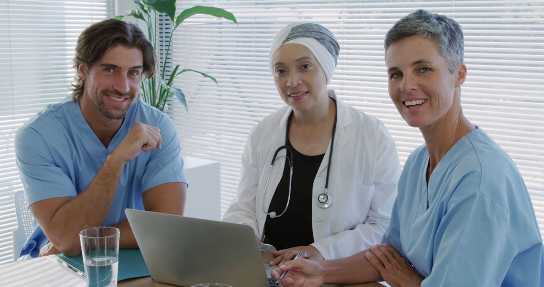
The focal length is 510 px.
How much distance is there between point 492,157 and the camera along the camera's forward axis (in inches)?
51.1

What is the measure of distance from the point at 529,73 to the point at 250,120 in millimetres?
1852

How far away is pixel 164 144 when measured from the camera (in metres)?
2.20

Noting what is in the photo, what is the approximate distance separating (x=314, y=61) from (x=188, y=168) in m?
1.46

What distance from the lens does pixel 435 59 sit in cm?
140

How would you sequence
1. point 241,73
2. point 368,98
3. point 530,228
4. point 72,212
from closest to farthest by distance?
1. point 530,228
2. point 72,212
3. point 368,98
4. point 241,73

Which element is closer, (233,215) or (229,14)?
(233,215)

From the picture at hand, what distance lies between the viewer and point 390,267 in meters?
1.53

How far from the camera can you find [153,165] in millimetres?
2135

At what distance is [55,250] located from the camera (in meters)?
1.87

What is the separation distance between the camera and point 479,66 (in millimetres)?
2789

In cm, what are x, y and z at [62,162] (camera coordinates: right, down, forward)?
(-83, 7, 202)

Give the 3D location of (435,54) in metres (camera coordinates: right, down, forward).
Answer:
(0.45, -0.25, 1.41)

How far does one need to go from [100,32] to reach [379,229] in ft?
4.49

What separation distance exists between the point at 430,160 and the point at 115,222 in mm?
1308

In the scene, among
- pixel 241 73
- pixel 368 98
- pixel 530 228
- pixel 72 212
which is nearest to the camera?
pixel 530 228

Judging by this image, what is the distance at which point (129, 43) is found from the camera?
2.10 metres

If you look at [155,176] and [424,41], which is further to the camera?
[155,176]

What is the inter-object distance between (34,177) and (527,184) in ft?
7.81

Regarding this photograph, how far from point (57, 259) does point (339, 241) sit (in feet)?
3.20

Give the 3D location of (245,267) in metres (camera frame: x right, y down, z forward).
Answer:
(-0.07, 0.32, 1.33)

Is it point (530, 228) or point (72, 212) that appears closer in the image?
point (530, 228)

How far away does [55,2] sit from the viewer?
340cm
